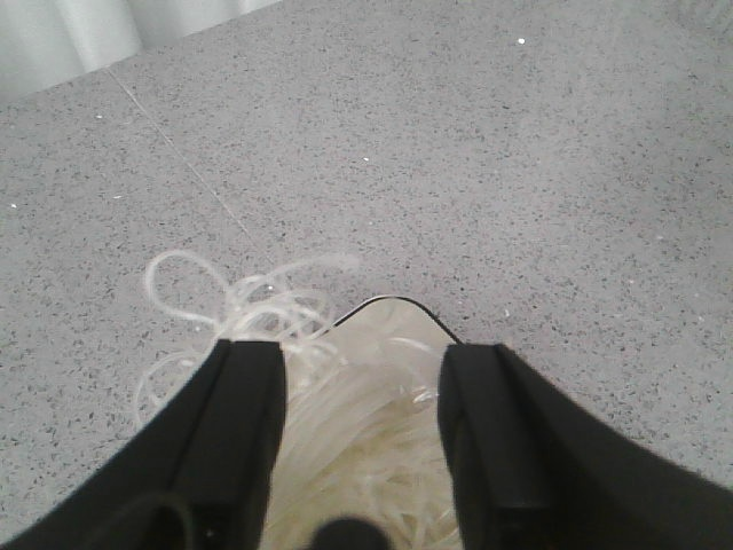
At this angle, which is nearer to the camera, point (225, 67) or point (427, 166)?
point (427, 166)

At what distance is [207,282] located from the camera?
296 mm

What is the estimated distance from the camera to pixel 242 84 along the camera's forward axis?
0.40m

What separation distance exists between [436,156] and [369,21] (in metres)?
0.16

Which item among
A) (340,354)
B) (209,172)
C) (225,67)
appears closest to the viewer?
(340,354)

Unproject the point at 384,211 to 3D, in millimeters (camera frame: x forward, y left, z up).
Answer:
(330, -10, 22)

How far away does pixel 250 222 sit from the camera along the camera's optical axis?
32.2 centimetres

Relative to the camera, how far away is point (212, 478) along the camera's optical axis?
0.252ft

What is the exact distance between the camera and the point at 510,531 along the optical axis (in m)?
0.08

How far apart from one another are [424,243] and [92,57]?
280 mm

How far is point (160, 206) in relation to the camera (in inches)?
12.92

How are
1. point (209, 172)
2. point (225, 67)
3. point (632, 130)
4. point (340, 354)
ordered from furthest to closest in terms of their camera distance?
1. point (225, 67)
2. point (632, 130)
3. point (209, 172)
4. point (340, 354)

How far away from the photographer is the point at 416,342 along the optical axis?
0.773ft

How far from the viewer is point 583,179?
1.150ft

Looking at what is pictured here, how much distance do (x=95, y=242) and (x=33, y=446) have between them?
112 millimetres

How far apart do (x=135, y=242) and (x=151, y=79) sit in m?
0.15

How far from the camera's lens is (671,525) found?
0.201 ft

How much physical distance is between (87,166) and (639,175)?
0.34 meters

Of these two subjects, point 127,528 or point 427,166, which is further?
point 427,166

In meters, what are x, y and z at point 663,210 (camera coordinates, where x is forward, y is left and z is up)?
(0.337, -0.176, 0.023)

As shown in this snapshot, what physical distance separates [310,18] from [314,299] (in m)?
0.27

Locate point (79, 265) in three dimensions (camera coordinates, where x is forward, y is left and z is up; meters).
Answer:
(0.302, 0.153, -0.008)

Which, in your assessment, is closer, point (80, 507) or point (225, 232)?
point (80, 507)
